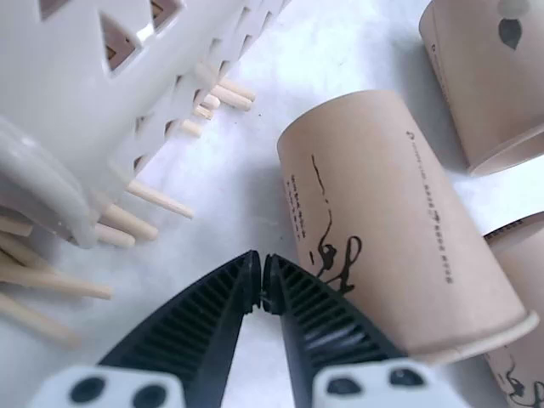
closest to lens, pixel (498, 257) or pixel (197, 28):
pixel (197, 28)
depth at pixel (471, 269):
109 mm
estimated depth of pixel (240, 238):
158 mm
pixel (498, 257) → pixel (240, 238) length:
99 mm
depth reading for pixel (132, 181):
145 mm
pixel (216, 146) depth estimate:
164 mm
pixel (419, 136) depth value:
133 mm
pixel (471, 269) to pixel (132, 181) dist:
119 mm
